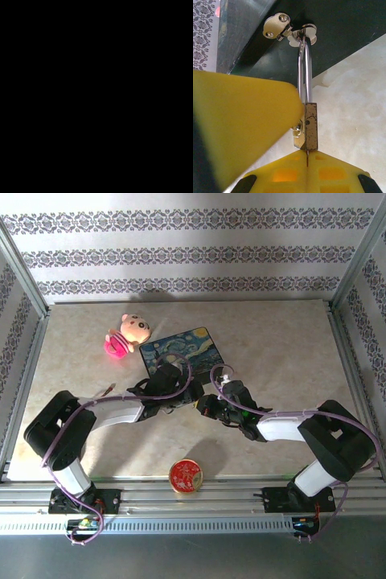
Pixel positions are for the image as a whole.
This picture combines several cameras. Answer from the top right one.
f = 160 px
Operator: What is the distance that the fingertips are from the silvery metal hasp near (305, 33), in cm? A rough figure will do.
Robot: I'd put it at 8 cm.
